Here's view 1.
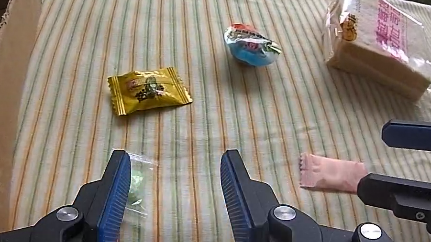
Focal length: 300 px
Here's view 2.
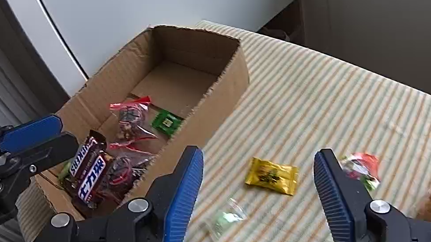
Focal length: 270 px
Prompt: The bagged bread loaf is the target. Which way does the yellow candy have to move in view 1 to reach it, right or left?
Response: right

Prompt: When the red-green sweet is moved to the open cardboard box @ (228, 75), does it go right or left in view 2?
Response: left

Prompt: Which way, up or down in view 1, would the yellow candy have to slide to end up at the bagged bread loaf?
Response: up

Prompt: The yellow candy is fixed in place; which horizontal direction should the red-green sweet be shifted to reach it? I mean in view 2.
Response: left

